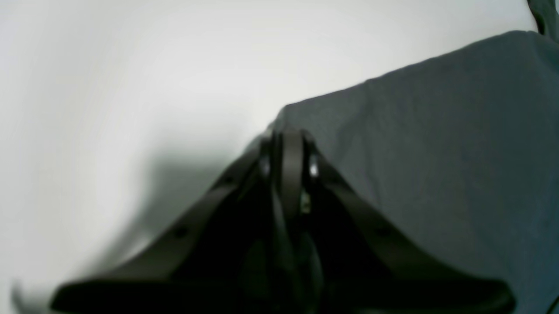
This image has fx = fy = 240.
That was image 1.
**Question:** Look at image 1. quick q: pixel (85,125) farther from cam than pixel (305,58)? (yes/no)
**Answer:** No

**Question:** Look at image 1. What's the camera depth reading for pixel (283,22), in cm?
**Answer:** 18.7 cm

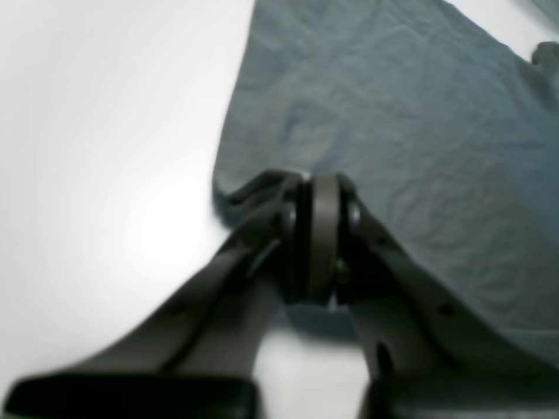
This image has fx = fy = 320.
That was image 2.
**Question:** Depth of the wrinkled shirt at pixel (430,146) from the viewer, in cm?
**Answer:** 29.5 cm

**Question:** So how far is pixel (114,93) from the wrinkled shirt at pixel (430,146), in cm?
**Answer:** 26.5 cm

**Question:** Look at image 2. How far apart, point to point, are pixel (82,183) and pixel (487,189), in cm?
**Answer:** 36.0 cm

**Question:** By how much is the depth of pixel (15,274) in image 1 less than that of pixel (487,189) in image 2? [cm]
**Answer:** 17.8 cm

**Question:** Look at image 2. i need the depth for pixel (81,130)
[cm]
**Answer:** 19.7 cm

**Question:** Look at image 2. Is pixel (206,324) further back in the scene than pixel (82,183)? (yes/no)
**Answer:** No

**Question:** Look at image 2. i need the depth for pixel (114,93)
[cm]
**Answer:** 20.8 cm

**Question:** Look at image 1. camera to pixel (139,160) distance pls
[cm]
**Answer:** 16.1 cm

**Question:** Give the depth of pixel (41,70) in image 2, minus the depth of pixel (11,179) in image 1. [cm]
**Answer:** 5.4 cm

